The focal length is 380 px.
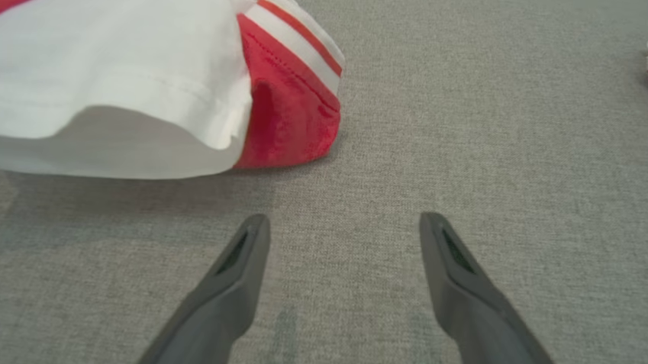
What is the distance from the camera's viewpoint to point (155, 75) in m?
0.12

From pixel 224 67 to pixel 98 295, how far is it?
0.10 metres

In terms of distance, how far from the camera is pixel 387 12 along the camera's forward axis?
0.923 ft

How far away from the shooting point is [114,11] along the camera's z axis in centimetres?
13.6

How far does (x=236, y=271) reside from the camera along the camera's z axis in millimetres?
84

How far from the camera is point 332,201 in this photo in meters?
0.17

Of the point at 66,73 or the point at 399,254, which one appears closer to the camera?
the point at 66,73

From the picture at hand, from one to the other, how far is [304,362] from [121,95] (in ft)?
0.34

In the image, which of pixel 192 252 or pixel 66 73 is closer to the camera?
pixel 66 73

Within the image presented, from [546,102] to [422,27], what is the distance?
102 mm

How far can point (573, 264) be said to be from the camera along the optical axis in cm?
14.7

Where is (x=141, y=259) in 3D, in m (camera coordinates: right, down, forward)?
(-0.075, 0.032, 0.154)

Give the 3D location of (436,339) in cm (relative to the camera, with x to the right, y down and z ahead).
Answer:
(4.1, 5.7, 13.2)

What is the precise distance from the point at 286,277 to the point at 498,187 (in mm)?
104

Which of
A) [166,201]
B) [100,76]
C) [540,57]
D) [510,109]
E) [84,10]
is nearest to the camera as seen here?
[100,76]

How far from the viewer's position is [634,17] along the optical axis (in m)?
0.28

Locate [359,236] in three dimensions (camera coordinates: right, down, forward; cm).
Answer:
(1.5, 2.3, 15.7)

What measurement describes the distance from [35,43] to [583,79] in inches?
10.76

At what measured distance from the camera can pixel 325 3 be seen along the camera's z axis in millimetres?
294

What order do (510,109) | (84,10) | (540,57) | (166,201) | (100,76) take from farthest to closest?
(540,57), (510,109), (166,201), (84,10), (100,76)

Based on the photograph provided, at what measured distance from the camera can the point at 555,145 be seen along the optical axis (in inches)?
7.39

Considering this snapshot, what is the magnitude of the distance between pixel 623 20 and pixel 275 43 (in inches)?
11.50

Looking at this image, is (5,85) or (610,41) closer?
(5,85)
